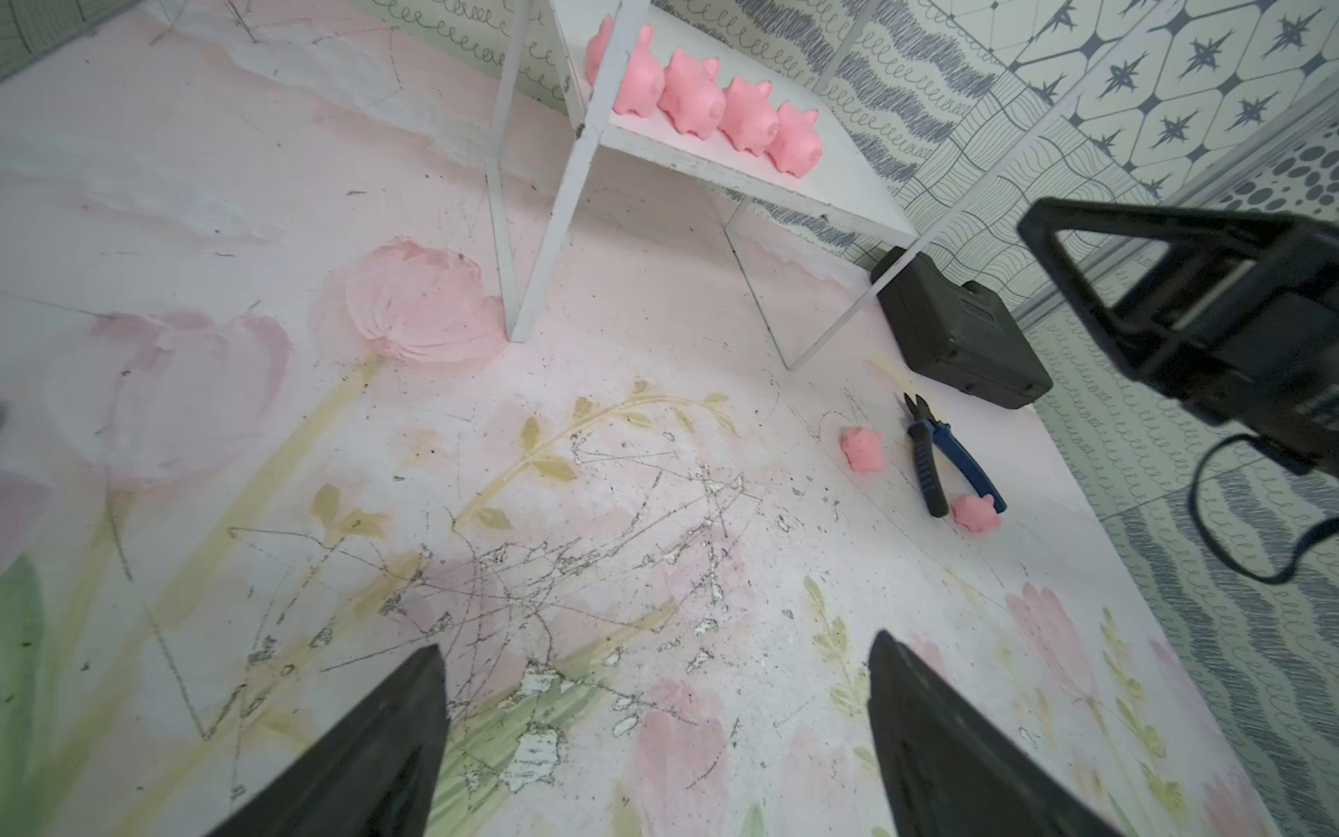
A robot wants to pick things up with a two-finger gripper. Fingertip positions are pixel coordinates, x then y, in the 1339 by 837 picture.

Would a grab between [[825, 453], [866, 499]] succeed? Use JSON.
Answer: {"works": false, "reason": "misses"}

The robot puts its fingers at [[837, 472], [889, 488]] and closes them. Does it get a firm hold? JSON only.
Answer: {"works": false, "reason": "slips"}

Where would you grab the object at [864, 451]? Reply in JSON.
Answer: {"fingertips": [[837, 435], [877, 477]]}

